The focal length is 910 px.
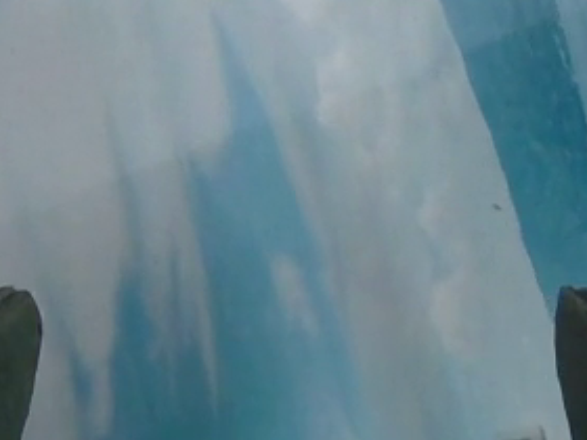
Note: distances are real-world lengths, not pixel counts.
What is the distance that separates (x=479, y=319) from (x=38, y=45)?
0.497 ft

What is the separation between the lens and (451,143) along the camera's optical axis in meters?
0.264

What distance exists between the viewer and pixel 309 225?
258 millimetres

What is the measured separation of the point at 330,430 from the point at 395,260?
0.164 ft

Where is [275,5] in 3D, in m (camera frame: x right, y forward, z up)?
(-0.005, 0.273, 0.065)

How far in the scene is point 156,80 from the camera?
0.267m

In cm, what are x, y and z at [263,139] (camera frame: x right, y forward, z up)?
(-0.9, 26.3, 2.4)

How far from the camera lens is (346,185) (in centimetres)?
26.0

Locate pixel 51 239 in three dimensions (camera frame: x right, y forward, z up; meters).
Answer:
(-0.068, 0.255, -0.005)

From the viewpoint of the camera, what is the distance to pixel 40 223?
25.7 centimetres

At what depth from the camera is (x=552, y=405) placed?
0.812 feet

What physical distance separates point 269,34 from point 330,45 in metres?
0.019

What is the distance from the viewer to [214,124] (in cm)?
26.4

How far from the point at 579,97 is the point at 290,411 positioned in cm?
12.5

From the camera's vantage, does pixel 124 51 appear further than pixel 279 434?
Yes

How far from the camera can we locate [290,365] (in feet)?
0.815

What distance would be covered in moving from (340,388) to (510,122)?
0.092 m

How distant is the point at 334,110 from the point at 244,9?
0.138ft

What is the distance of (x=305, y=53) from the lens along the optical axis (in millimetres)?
270
